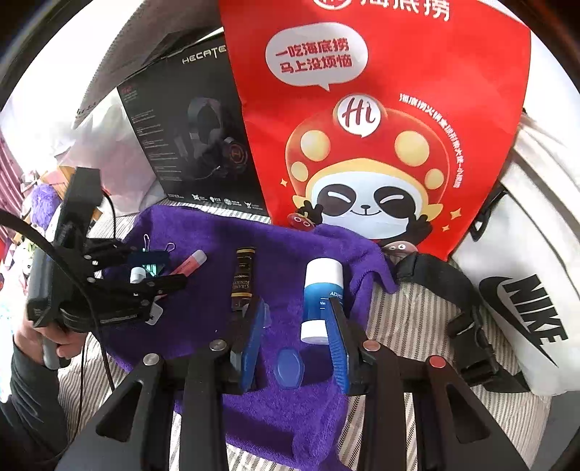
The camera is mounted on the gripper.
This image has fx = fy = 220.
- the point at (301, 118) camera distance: 157 mm
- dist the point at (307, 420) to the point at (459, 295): 192 mm
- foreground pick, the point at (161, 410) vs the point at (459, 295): the point at (161, 410)
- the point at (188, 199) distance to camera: 330 mm
